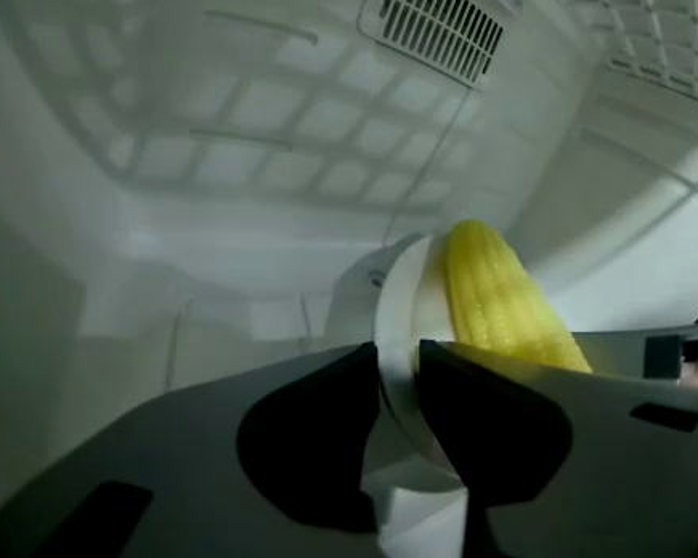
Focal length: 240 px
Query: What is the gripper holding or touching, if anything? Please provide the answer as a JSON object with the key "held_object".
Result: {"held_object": "white dish"}
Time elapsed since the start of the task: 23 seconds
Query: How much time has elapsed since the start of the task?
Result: 23 seconds have elapsed since the start of the task.
Query: distance from the slotted vent seen at (435, 20) to pixel (286, 140), in inches?
Result: Approx. 4.6in
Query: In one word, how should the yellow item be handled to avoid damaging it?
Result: Gently
Query: closest to cam between pixel (313, 300) and pixel (262, 101)?
Result: Pixel (262, 101)
Query: Quick one: depth of the slotted vent seen at (435, 20), in inches?
Result: Approx. 3.3in
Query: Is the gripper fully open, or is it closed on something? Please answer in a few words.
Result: Closed on an object
Query: Give me the direct distance from pixel (313, 300) to pixel (259, 124). Measure in inches.
Result: Approx. 4.2in
